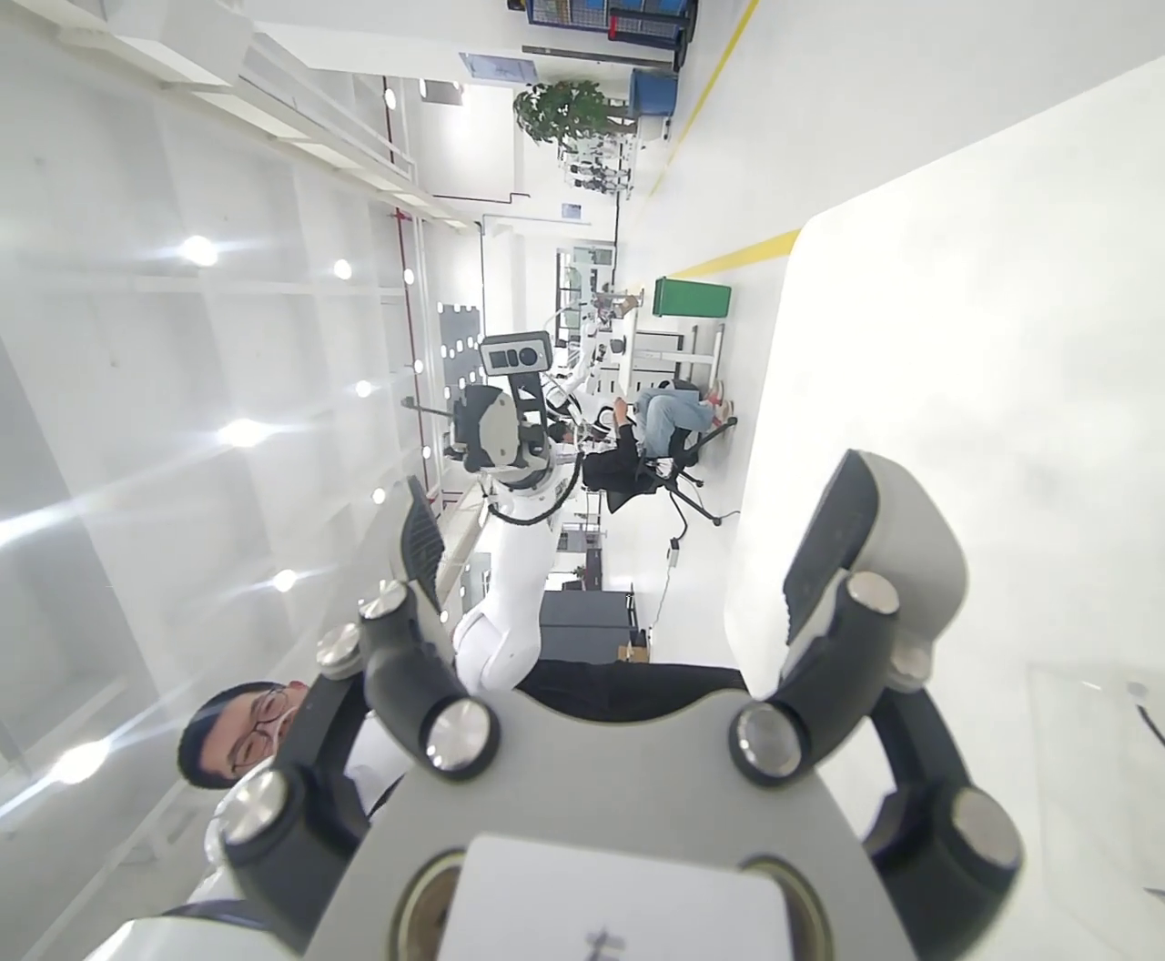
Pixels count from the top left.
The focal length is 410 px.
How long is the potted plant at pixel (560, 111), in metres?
Approximately 1.07m
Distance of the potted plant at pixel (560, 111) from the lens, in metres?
Approximately 4.39m
